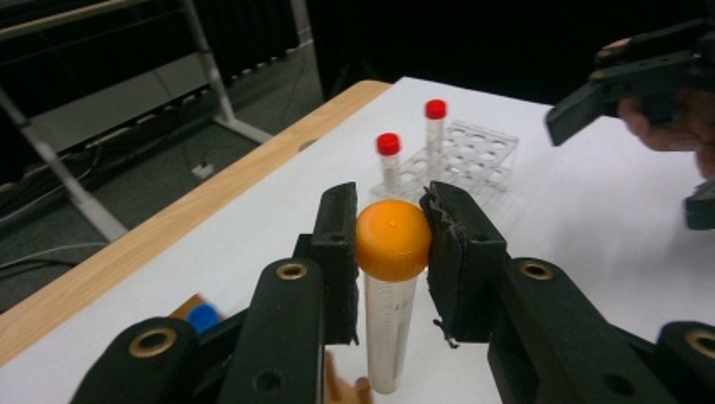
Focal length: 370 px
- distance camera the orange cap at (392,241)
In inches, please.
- about 3 inches
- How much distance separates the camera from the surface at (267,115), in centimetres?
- about 198 centimetres
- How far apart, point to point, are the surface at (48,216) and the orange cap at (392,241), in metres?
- about 1.94 metres
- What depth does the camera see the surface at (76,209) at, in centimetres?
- about 153 centimetres
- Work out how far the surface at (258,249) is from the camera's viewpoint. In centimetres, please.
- about 40 centimetres
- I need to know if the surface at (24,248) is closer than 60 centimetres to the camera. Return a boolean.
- false
